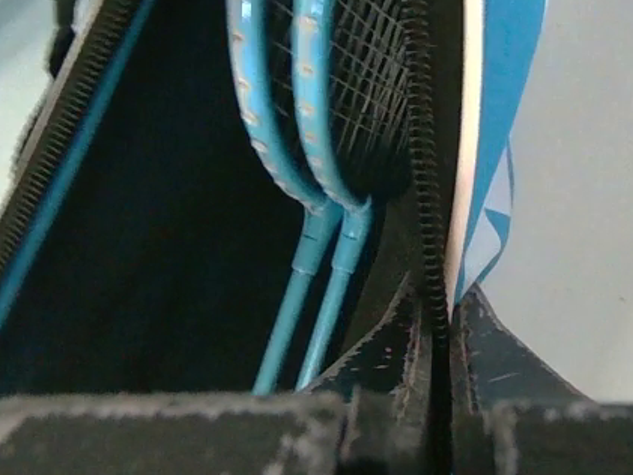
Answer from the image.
Point (579, 435) — depth? Reply in plain English.

The photo places point (579, 435) at a depth of 1.2 inches.

How far does the camera sit from point (454, 181)? Reply in plain English.

The z-distance from the camera to point (454, 181) is 4.3 inches.

Between point (451, 253) and point (591, 221), how far is it? Reply in plain English.

The estimated distance from point (451, 253) to point (591, 221) is 11.8 inches.

